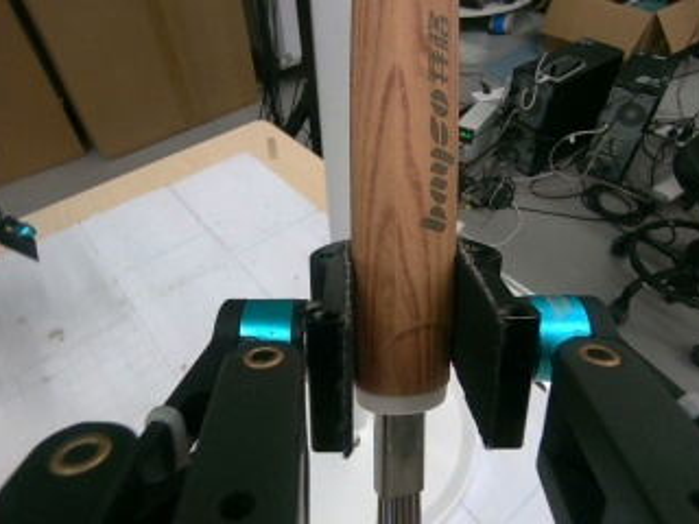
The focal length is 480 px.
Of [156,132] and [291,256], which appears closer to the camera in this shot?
[291,256]

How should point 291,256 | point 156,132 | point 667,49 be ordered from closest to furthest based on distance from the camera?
point 291,256 → point 156,132 → point 667,49

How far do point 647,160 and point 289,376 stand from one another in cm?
207.2

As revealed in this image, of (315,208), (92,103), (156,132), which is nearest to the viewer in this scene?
(315,208)

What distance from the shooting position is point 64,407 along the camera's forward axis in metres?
0.445

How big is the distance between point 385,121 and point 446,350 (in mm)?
45

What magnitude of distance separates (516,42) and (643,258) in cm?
159.9

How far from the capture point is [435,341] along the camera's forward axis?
9.0 cm

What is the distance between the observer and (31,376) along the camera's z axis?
0.470 metres

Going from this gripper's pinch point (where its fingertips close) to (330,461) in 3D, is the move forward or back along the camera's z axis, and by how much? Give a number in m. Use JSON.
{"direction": "forward", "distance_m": 0.274}

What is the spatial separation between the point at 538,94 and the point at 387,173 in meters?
1.608

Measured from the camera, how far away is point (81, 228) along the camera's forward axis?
0.626 meters

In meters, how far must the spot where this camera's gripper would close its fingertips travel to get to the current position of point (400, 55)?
0.053

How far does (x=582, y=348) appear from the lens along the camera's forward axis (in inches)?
2.74

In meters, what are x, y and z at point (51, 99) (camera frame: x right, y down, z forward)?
(-1.091, -0.596, 1.725)

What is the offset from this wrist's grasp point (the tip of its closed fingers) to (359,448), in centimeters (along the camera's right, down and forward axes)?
(-0.1, 14.8, 28.4)

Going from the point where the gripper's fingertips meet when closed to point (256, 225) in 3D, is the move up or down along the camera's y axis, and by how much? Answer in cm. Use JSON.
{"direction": "up", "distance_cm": 5.5}

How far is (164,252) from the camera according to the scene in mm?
587

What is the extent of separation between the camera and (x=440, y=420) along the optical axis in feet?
1.350

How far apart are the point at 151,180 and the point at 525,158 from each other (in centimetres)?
135.5

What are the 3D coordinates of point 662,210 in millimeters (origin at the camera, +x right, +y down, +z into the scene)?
(1017, -167, 1525)

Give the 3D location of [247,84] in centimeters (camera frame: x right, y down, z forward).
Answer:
(-45.0, -79.1, 210.2)

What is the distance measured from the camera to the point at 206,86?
6.475 ft

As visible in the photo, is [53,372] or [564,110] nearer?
[53,372]

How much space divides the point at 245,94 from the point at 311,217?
5.590ft

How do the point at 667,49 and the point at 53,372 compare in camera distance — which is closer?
the point at 53,372

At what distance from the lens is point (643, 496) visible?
0.153ft
